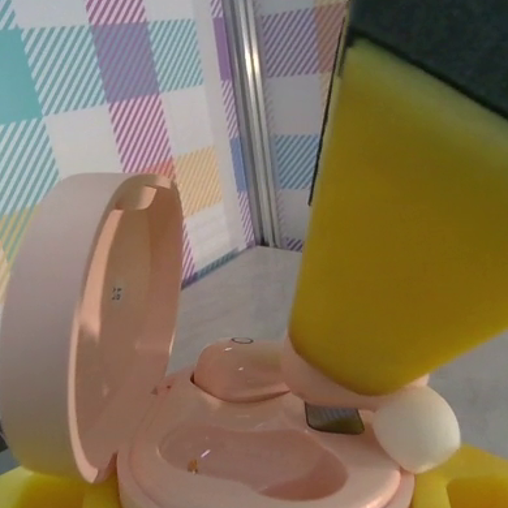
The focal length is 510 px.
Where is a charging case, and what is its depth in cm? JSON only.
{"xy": [232, 486], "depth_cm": 5.6}
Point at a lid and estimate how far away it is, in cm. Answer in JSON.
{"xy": [67, 404], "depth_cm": 5.3}
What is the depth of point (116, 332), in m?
0.085
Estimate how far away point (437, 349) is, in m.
0.059
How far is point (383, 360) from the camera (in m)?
0.062
